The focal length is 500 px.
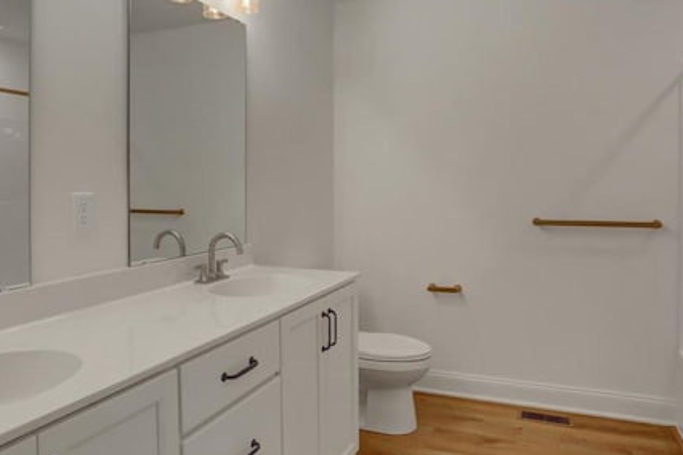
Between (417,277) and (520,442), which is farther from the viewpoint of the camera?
(417,277)

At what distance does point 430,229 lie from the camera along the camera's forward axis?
3.08 metres

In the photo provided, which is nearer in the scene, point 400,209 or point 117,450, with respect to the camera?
point 117,450

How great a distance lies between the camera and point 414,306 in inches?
124

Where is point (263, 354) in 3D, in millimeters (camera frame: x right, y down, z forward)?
(-231, 377, 1549)

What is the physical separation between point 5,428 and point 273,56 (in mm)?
2067

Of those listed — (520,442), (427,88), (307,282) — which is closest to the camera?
(307,282)

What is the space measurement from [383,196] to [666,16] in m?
1.82

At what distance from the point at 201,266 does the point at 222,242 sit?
24 centimetres

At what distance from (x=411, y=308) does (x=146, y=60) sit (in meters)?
2.11

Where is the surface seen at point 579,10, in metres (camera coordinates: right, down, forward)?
(1.33, -1.21, 2.67)

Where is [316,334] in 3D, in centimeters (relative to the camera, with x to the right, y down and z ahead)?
(-9, 39, 190)

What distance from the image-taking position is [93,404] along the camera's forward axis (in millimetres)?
979

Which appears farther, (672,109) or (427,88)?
(427,88)

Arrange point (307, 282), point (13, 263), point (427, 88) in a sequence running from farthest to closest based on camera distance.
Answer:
point (427, 88)
point (307, 282)
point (13, 263)

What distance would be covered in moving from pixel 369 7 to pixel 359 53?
298 millimetres

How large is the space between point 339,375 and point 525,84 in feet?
6.28

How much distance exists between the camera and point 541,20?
108 inches

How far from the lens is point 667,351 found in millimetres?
2648

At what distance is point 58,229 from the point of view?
4.91 ft

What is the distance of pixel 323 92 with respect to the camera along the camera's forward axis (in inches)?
121

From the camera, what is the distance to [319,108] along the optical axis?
3.04 m

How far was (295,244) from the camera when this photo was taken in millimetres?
2789
